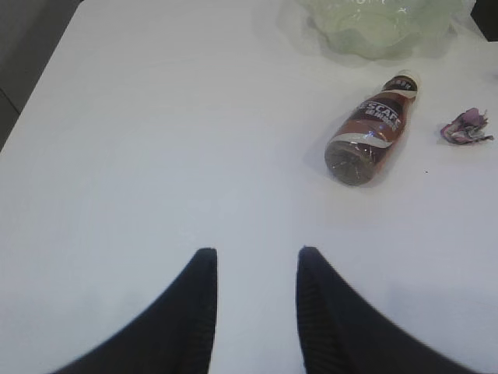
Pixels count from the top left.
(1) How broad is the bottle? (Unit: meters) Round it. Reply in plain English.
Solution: Just about 0.05 m.
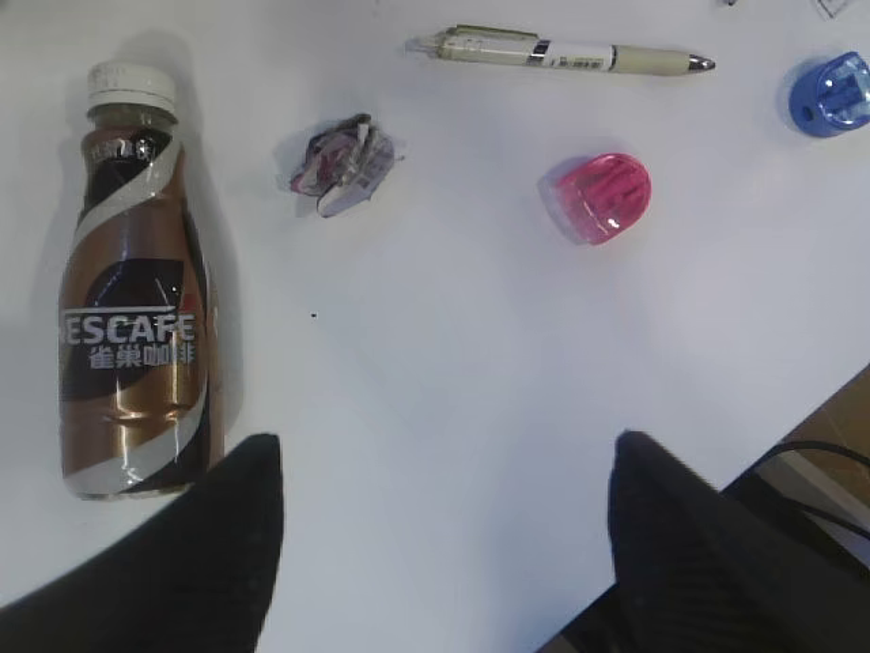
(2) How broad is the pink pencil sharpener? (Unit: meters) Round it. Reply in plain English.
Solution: Just about 0.05 m.
